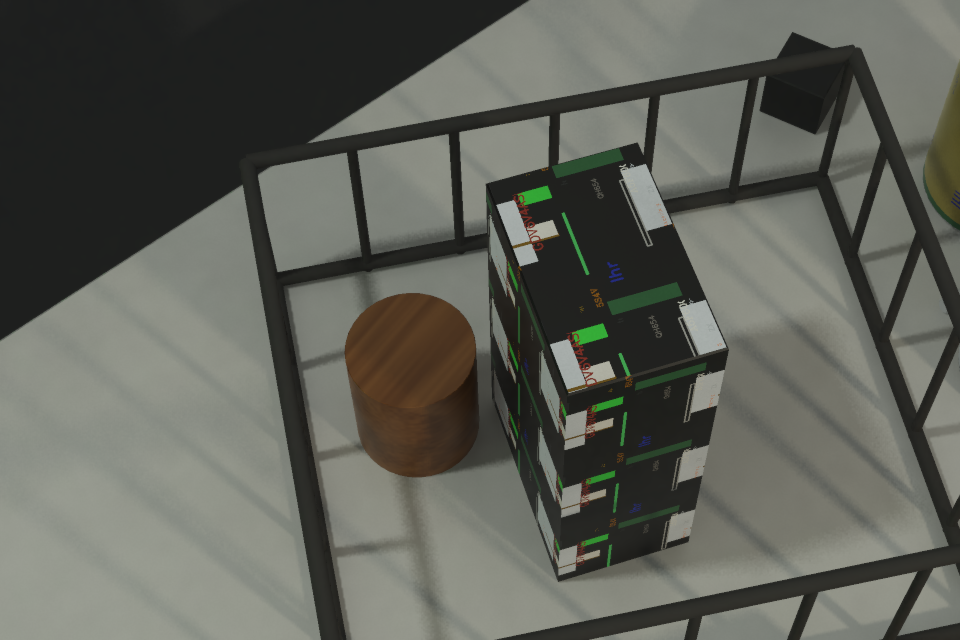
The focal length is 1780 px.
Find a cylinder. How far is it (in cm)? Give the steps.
Position in the image: (414, 384)
Opposite edges: (350, 387), (477, 382)
Size in the image = √((477 - 350)² + (387 - 382)²) = 127 px
Real size ≈ 5.6 cm
Distance from the camera = focal length · real size / size in the image = 1780 · 5.6 / 127 = 78.5 cm
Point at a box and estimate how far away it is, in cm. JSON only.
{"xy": [600, 358], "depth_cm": 65.2}
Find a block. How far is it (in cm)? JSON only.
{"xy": [802, 88], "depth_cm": 89.9}
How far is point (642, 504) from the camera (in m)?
0.756
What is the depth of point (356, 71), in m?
1.196
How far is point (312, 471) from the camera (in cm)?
82.5
